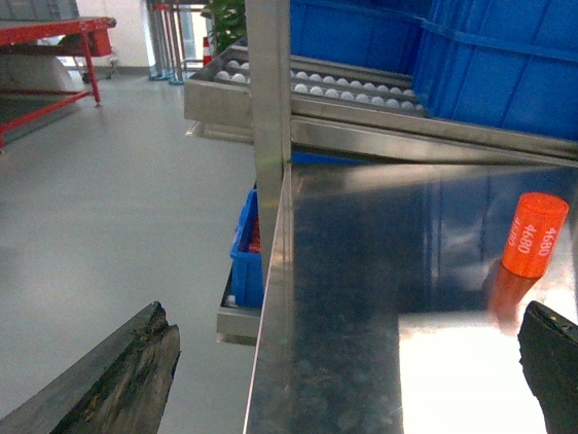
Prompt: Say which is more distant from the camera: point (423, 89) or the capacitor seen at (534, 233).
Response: Point (423, 89).

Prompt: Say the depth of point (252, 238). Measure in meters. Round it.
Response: 1.18m.

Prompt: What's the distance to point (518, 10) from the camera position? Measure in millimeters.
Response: 705mm.

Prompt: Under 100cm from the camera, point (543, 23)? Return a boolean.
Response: True

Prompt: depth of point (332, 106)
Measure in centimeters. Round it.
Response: 76cm.

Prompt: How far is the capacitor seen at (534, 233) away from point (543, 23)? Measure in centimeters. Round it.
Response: 50cm.

